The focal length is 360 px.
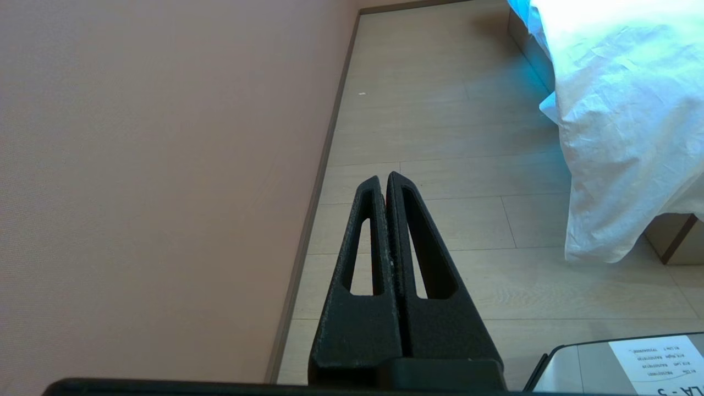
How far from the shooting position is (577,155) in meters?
0.576

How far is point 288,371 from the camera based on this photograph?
781 mm

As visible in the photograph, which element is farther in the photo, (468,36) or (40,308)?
(468,36)

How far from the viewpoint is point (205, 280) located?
51.2 centimetres

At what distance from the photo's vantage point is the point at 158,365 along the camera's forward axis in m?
0.419

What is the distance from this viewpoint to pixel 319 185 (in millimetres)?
1155

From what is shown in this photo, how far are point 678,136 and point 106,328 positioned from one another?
732 millimetres

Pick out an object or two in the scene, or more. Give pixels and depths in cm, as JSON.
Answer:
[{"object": "bed", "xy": [673, 238], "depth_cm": 75.5}]

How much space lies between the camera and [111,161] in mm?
354

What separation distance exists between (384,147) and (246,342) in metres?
0.830

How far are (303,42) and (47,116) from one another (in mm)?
821

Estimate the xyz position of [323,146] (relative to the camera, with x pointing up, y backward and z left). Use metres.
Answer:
(0.193, -1.198, 0.099)

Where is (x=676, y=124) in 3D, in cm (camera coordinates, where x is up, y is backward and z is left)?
(10.7, -47.9, -43.8)

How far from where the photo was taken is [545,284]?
827mm

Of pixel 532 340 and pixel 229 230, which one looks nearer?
pixel 229 230

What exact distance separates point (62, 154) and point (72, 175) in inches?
0.76

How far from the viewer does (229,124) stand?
0.580 metres

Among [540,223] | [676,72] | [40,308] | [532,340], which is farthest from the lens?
[540,223]
